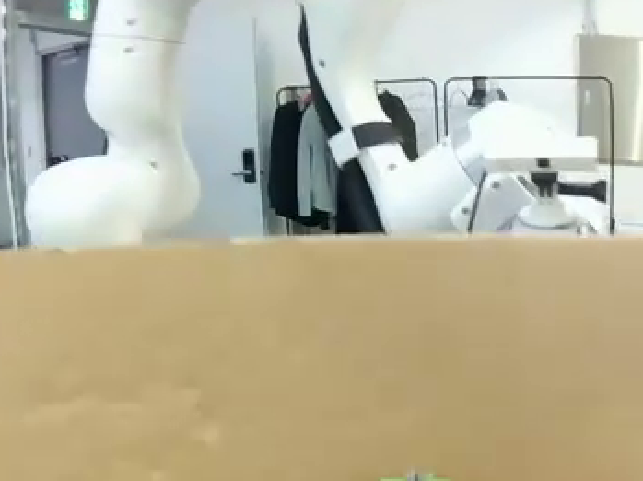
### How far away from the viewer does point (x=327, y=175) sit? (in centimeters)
Close to 402.9 cm.

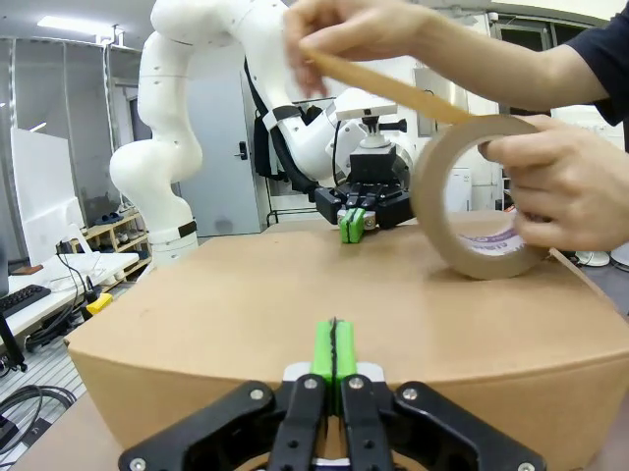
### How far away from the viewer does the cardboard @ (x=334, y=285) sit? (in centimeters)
Close to 24.5 cm.

